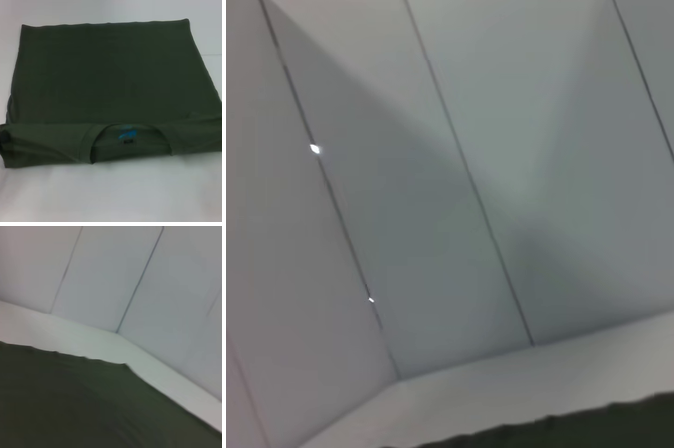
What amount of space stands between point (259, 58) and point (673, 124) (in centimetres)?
92.2

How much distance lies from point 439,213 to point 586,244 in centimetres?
33.3

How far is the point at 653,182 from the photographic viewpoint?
3.341 feet

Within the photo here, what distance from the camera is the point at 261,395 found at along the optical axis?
1.096 metres

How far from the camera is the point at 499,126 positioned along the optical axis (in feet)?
3.769

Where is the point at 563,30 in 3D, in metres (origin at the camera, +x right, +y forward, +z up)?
(0.213, 1.062, 0.364)

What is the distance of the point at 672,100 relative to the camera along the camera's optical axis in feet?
3.226

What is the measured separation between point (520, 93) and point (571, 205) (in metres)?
0.242

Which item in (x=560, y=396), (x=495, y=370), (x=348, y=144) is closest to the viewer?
(x=560, y=396)

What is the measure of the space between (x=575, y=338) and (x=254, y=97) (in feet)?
2.844

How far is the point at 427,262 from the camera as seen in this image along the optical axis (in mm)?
1280

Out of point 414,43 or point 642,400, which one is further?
point 414,43

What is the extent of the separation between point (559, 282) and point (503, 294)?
131 millimetres

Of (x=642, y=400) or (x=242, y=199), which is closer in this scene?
(x=642, y=400)

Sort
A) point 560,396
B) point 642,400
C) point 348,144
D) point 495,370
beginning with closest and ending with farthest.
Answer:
point 642,400 < point 560,396 < point 495,370 < point 348,144

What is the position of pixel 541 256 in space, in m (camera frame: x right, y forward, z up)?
(0.187, 1.144, -0.067)

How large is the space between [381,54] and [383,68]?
0.031 metres

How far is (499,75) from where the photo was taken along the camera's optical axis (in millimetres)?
1135

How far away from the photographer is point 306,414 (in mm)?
1164

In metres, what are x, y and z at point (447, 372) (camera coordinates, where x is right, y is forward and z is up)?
(-0.006, 1.263, -0.331)

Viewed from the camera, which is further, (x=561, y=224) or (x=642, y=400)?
(x=561, y=224)

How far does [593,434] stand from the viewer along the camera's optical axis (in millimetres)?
623

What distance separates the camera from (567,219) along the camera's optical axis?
1.106 meters
